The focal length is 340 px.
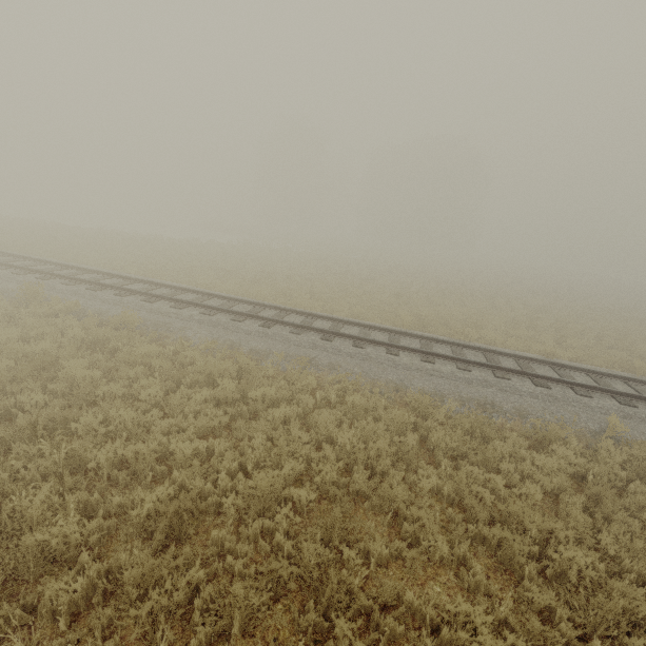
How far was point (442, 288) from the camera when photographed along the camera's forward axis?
82.3ft

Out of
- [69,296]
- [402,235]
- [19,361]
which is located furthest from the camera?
[402,235]

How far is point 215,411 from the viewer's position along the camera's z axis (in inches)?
279

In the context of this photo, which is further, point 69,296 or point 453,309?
point 453,309

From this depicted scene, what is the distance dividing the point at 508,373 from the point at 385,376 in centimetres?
392

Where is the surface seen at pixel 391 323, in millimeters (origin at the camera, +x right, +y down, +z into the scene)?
(3075, 1, 15148)

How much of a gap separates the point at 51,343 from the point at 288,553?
8.38 meters

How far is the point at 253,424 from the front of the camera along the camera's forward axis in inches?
273

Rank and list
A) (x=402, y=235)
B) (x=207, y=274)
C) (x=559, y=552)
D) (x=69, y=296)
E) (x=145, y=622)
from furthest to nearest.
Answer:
(x=402, y=235) > (x=207, y=274) > (x=69, y=296) > (x=559, y=552) > (x=145, y=622)

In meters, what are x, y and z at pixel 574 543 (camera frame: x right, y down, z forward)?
(3.90, 3.41, 5.20)

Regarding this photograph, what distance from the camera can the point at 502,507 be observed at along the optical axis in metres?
5.40

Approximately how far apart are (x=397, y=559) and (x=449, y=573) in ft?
2.40

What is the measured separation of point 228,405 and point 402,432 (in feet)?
13.3

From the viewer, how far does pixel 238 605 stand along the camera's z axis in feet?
12.0

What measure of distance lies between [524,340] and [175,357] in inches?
533

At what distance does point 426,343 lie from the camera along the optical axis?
11932mm

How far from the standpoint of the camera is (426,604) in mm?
4039

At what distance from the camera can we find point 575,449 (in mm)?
7624

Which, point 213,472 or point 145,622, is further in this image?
point 213,472

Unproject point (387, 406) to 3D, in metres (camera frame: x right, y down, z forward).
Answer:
(1.64, 2.12, 8.56)

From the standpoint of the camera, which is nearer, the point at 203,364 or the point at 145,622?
the point at 145,622

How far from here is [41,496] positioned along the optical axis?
4190mm

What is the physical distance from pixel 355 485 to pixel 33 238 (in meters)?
28.3
